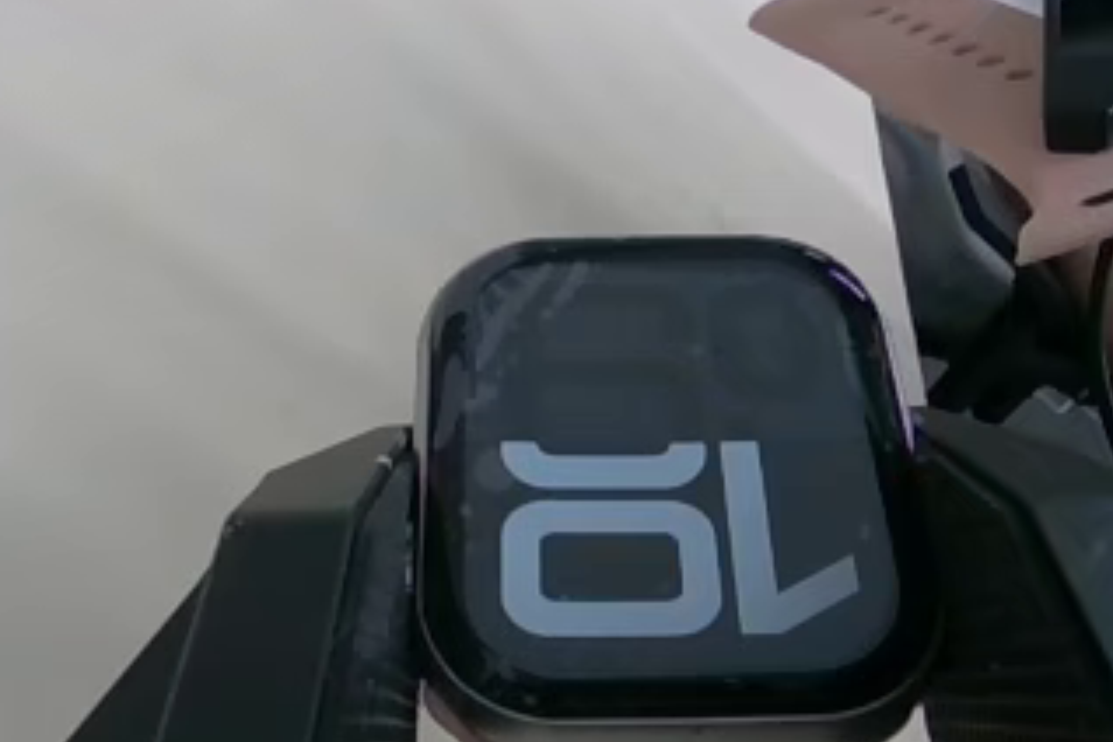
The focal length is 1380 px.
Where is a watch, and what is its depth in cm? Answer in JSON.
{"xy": [677, 624], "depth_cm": 8.7}
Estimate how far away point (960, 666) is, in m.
0.09
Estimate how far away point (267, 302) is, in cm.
21.7
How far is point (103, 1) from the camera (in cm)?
23.3
